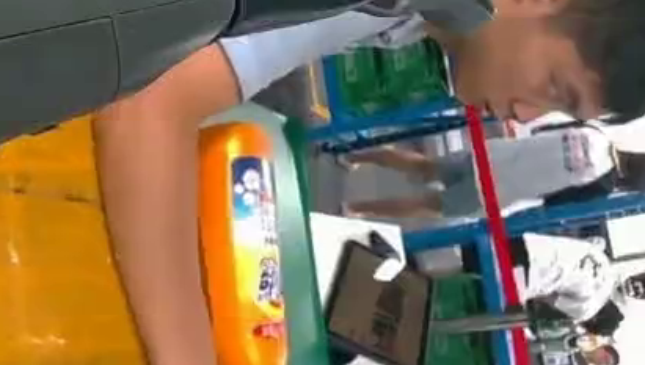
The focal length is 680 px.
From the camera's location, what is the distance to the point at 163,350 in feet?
1.570

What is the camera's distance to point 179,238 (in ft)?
1.587

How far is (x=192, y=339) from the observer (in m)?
0.486

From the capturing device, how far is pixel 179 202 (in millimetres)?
484

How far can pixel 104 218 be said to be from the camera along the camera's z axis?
1.596ft
